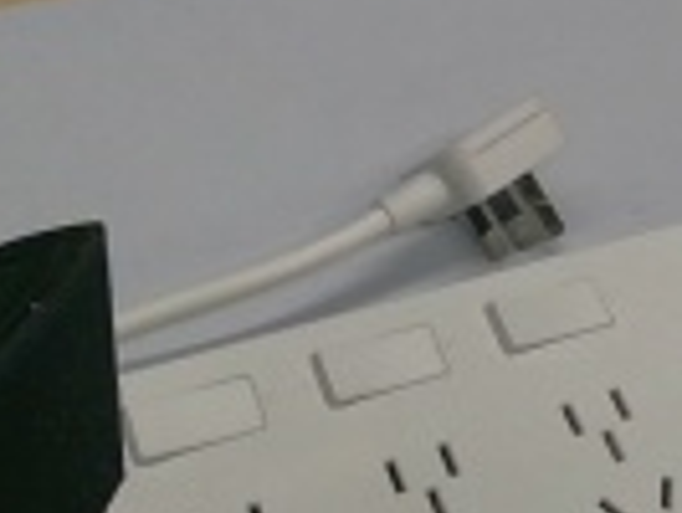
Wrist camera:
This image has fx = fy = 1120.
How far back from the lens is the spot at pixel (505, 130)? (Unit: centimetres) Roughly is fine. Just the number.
28

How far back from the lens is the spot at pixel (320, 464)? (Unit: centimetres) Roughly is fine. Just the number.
24

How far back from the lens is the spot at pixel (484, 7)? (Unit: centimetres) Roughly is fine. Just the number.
35

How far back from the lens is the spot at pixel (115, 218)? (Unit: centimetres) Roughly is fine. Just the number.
30

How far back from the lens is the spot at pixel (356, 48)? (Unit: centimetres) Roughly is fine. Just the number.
34

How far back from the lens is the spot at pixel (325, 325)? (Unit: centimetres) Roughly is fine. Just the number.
26

